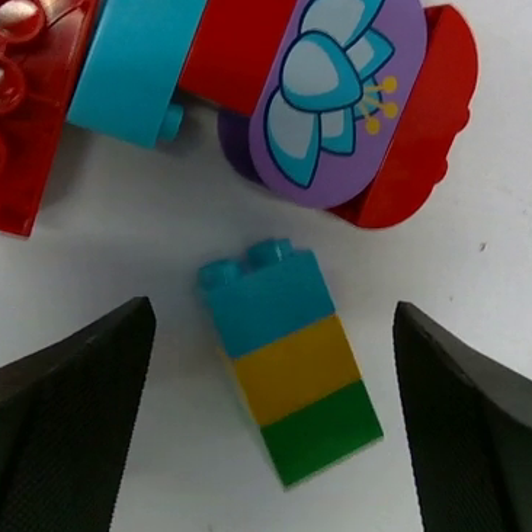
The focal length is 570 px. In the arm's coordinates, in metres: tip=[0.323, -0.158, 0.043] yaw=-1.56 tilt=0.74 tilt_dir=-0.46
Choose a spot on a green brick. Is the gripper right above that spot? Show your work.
Green brick: at (335, 426)
Where the gripper would land: (270, 309)
Error right in the image ≈ 0.014 m
Error up in the image ≈ -0.031 m
Image right, in the arm's axes = (cos(yaw), sin(yaw)) = (cos(-1.56), sin(-1.56)) = (0.011, -1.000)
Image up, in the arm's axes = (-sin(yaw), cos(yaw)) = (1.000, 0.011)
Move = error right × image right + error up × image up = 0.014 × (0.011, -1.000) + (-0.031) × (1.000, 0.011) = (-0.031, -0.014) m
New position = tip + move = (0.323, -0.158) + (-0.031, -0.014) = (0.292, -0.172) m
Distance to move = √((-0.031)² + (-0.014)²) = 0.034 m
Lined up (within 0.02 m)? 0.034 ≥ 0.02, so no
